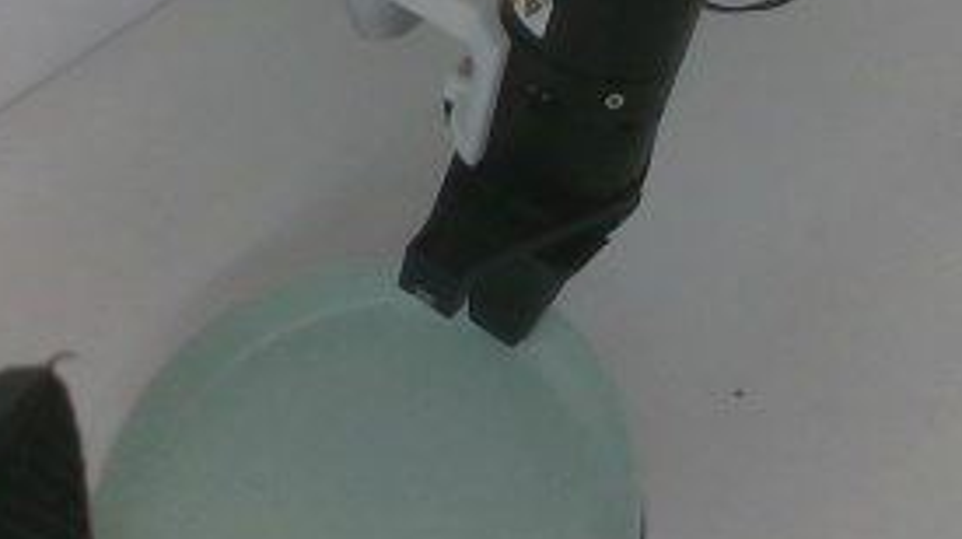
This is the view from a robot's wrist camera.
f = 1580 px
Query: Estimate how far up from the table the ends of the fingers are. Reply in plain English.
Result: The drop is 16.0 in.
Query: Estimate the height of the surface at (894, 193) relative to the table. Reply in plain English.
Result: Its height is 0.0 in.
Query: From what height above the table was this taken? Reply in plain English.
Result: The camera is at 20.1 in.
